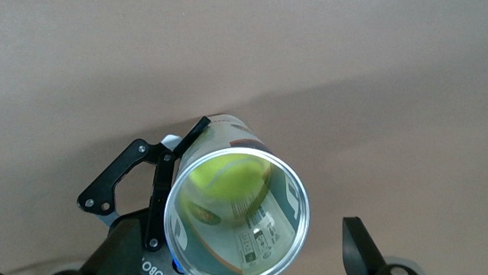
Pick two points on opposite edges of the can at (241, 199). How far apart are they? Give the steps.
Physical size ~ 7.8 cm
Edge pixels: (179, 265), (279, 159)
Apparent size = sqrt((279 - 179)**2 + (265 - 159)**2) = 146 px
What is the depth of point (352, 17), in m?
0.369
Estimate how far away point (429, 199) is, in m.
0.427
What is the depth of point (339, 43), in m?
0.373
